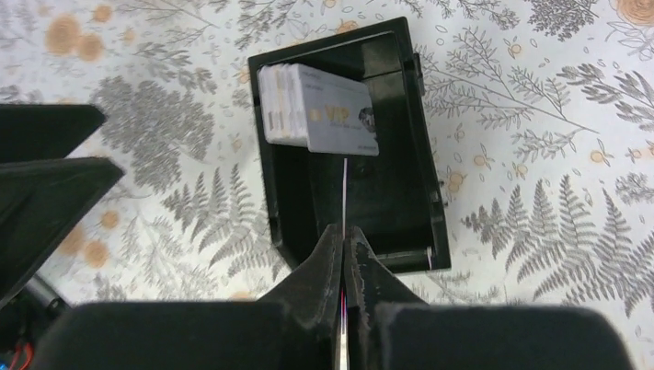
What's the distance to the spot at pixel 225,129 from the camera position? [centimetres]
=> About 38.8cm.
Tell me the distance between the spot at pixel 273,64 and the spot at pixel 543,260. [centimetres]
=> About 25.7cm.
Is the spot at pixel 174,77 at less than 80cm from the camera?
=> Yes.
